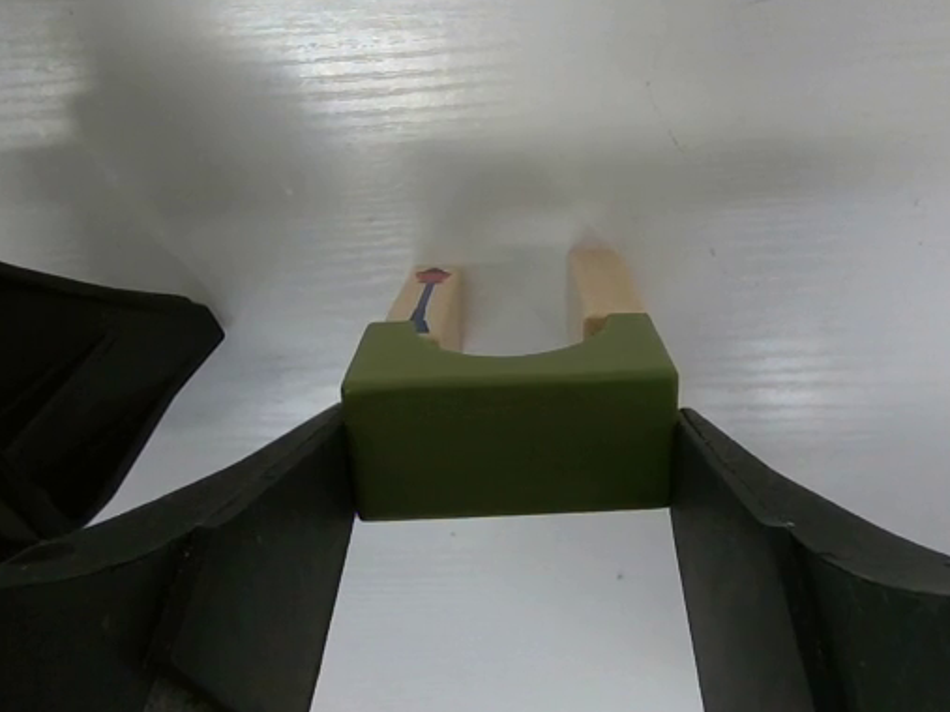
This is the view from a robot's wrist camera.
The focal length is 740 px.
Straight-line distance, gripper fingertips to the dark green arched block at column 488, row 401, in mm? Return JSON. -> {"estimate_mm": 18}
